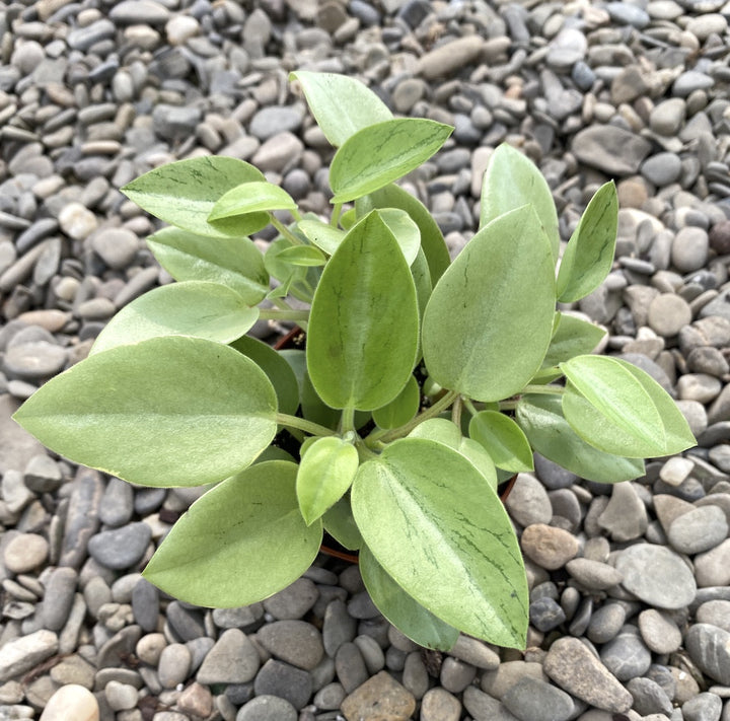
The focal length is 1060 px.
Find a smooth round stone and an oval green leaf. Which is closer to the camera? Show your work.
Smooth round stone: at (656, 575), depth ~ 46.4 cm
Oval green leaf: at (158, 411), depth ~ 34.9 cm
Comparison: 34.9 < 46.4
Answer: oval green leaf
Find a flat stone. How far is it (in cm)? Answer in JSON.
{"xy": [585, 676], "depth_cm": 43.6}
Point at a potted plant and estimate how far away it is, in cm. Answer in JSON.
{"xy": [360, 375], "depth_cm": 36.9}
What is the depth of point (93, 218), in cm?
60.1
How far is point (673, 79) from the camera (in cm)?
62.9
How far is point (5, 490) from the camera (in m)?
0.509
